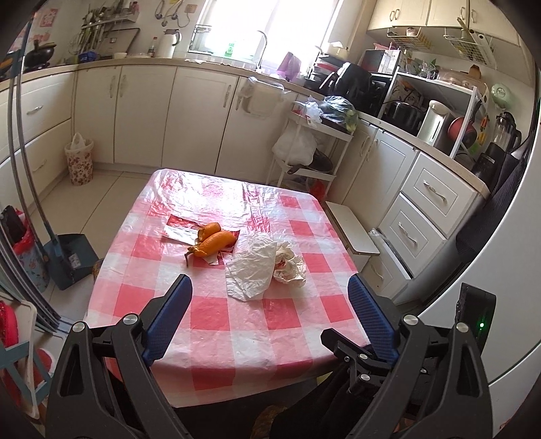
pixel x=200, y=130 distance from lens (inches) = 44.5
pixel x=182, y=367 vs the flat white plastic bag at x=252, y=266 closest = pixel x=182, y=367
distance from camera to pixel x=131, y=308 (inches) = 8.6
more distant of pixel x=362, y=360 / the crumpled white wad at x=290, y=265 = crumpled white wad at x=290, y=265
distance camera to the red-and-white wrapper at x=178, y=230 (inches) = 14.7
